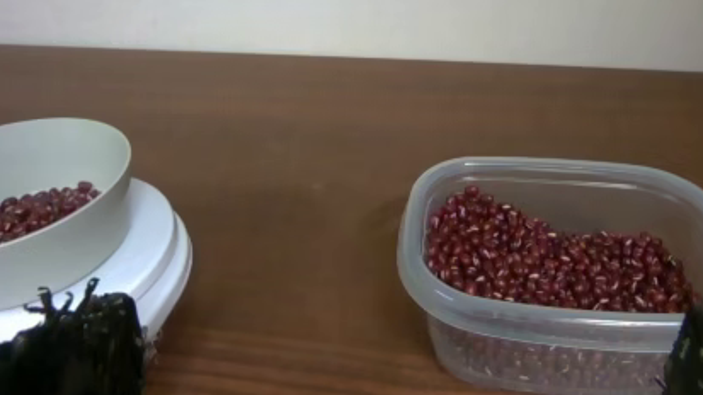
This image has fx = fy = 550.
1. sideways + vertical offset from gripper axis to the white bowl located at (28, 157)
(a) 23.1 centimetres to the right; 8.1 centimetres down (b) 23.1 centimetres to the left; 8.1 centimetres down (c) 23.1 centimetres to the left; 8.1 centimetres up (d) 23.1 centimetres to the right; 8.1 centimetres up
(b)
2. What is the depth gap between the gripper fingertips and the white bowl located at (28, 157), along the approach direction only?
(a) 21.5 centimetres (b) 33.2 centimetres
(a)
